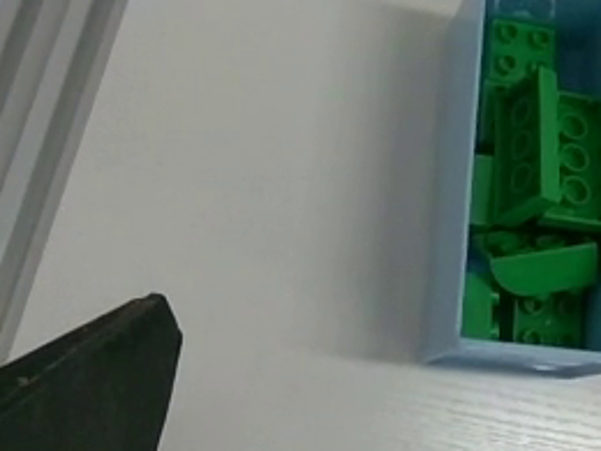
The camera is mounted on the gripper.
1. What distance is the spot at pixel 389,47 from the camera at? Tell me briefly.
Roughly 43.5 centimetres.
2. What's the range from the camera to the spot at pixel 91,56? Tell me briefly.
Around 42.5 centimetres.
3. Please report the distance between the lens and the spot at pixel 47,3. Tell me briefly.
It's 44.6 centimetres away.
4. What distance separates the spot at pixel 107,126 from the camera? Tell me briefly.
Around 41.6 centimetres.
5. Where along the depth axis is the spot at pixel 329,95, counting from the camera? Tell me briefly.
It's 42.7 centimetres away.
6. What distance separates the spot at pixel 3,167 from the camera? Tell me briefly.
42.3 centimetres from the camera.
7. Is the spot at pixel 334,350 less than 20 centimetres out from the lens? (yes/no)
No
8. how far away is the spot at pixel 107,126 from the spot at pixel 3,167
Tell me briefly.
Straight line: 4.8 centimetres.
